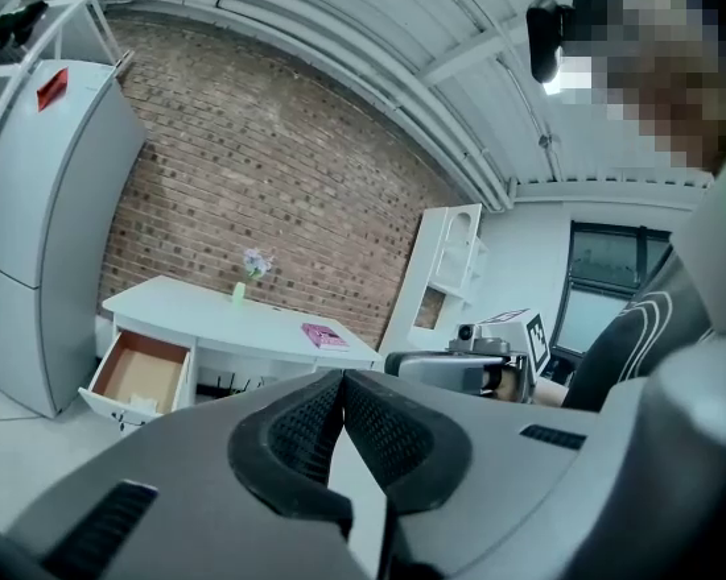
Range to the surface at x=225, y=281?
Answer:
1.11 m
How far off is the surface at x=395, y=119 from the surface at x=226, y=245?
Answer:
1.87 m
ok so the surface at x=400, y=384 and the surface at x=226, y=245, which one is further away from the camera in this shot
Answer:
the surface at x=226, y=245
For this image, is the camera closer to the surface at x=251, y=376 or not, when compared with the surface at x=441, y=140? (yes/no)
Answer:
yes
